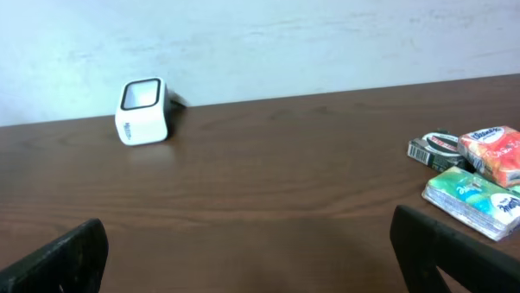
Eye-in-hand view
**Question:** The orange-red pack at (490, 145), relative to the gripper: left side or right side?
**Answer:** Right for the orange-red pack at (490, 145).

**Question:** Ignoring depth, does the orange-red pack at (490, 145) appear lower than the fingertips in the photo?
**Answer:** No.

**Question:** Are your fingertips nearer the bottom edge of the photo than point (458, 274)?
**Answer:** No.

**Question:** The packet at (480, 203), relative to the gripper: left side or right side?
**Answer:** Right for the packet at (480, 203).

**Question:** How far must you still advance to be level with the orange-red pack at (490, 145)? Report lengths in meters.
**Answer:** 0.206 meters in the pointing direction.

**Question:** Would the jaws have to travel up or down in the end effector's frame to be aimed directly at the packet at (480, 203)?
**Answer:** To aim directly at the packet at (480, 203), the end effector must shift, in its own frame, down.

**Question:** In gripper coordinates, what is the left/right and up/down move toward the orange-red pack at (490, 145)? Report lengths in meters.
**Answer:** Move the gripper 0.275 meters right and 0.066 meters down.

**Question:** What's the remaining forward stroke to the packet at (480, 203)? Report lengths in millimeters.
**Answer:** That'd be 146 millimeters.

